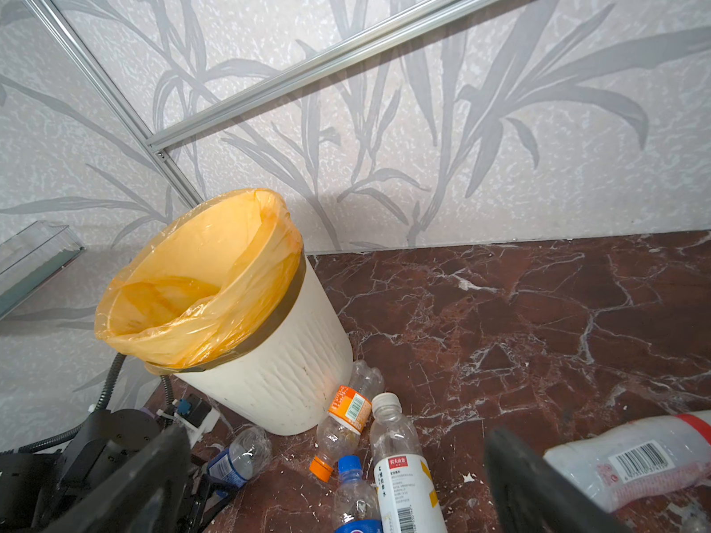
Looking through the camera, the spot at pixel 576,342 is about 43.8 cm away.
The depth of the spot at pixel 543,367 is 43.1 cm.
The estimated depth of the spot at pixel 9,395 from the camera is 53.4 cm.
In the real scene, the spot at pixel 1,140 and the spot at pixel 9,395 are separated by 46.7 cm, point to point.
